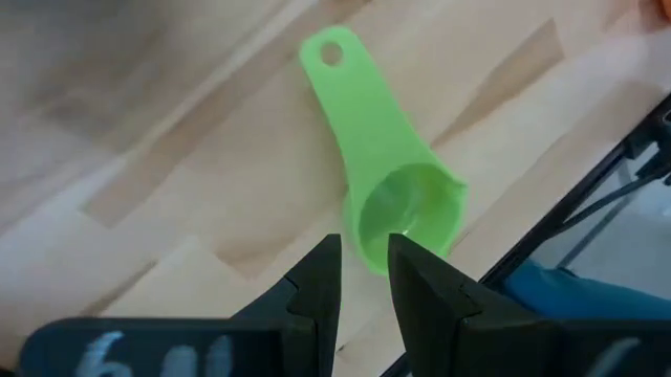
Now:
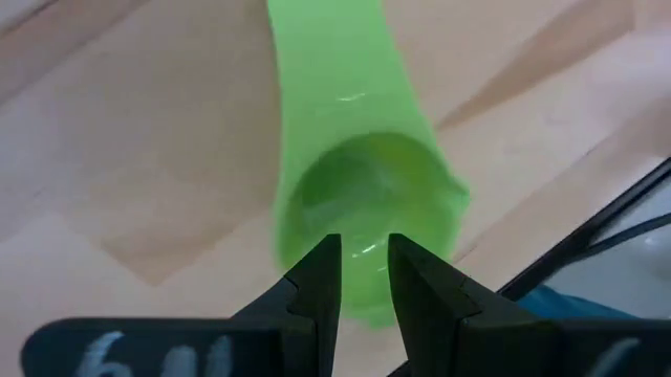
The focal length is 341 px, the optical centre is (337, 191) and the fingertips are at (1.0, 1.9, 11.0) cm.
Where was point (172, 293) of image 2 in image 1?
[261, 284]
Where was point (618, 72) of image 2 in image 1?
[561, 88]
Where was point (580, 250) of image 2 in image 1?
[559, 226]
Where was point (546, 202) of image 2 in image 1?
[526, 188]
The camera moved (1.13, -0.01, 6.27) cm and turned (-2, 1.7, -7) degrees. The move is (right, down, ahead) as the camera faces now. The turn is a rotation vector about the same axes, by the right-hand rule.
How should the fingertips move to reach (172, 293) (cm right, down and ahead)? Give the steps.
Match in image 1: (261, 284)
Lens distortion: small
Without the rotation = (261, 284) rotated by (2, -1.7, 7) degrees = (241, 261)
Parallax in x = 241 − 172 = 69 px
Pixels from centre = 241 − 337 = -96 px
Depth = (focal length × move right − pixels from centre × move ahead) / parallax = (341 × 1.13 − (-96) × 6.27) / 69 = (385.33 − (-601.92)) / 69 = 987.25 / 69 = 14.3 cm
Right of the camera = (x − centre x) × depth / focal length = (172 − 337) × 14.3 / 341 = -6.9 cm
Down from the camera = (y − centre y) × depth / focal length = (293 − 191) × 14.3 / 341 = 4.3 cm
From the fingertips = (right, down, depth) − fingertips = (-6.9, 4.3, 14.3) − (1.0, 1.9, 11.0) = (-7.9, 2.4, 3.3) cm
Between the fingers? no
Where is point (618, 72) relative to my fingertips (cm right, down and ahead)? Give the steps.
Match in image 1: (561, 88)
Lens distortion: small
Without the rotation = (561, 88) rotated by (2, -1.7, 7) degrees = (560, 104)
Parallax in x = 560 − 618 = -58 px
Pixels from centre = 560 − 337 = 223 px
Depth = (focal length × move right − pixels from centre × move ahead) / parallax = (341 × 1.13 − 223 × 6.27) / (-58) = (385.33 − 1398.21) / (-58) = -1012.88 / (-58) = 17.5 cm
Right of the camera ≈ 14.6 cm
Down from the camera ≈ -6.2 cm
From the fingertips = (right, down, depth) − fingertips = (14.6, -6.2, 17.5) − (1.0, 1.9, 11.0) = (13.6, -8.1, 6.5) cm
Between the fingers? no
